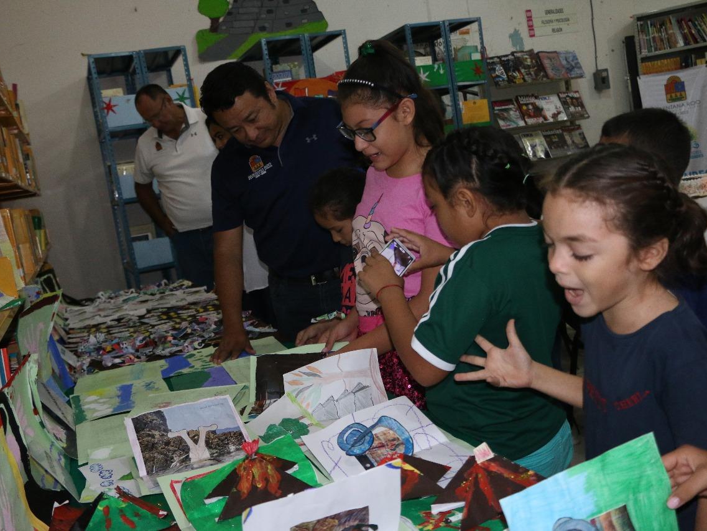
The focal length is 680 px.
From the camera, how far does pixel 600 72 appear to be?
296 inches

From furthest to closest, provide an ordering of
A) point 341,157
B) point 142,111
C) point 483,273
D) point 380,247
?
point 142,111
point 341,157
point 380,247
point 483,273

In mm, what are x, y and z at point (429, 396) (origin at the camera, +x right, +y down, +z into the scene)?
(165, 286, 1490)

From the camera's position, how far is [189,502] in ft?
3.89

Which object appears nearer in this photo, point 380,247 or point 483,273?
point 483,273

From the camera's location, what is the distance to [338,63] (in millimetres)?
6407

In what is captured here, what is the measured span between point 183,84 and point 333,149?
329 cm

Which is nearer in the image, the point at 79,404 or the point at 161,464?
the point at 161,464

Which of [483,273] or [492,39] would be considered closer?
[483,273]

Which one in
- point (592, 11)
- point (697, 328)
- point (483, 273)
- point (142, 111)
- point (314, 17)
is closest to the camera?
point (697, 328)

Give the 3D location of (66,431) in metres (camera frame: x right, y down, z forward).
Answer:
(-0.70, 0.40, 1.67)

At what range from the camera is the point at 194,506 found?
1.17 metres

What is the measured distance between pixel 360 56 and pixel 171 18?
4561 millimetres

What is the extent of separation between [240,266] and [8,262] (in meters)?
0.84

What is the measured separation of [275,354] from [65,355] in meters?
0.97

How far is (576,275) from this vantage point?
108cm

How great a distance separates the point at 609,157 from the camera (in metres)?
1.09

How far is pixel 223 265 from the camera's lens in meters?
2.55

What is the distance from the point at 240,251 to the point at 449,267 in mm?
1382

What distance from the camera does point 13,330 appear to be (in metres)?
2.04

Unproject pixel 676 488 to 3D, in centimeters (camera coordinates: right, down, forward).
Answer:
(46, 32, 97)

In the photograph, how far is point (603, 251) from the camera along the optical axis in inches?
41.7

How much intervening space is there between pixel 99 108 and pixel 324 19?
2.25 m
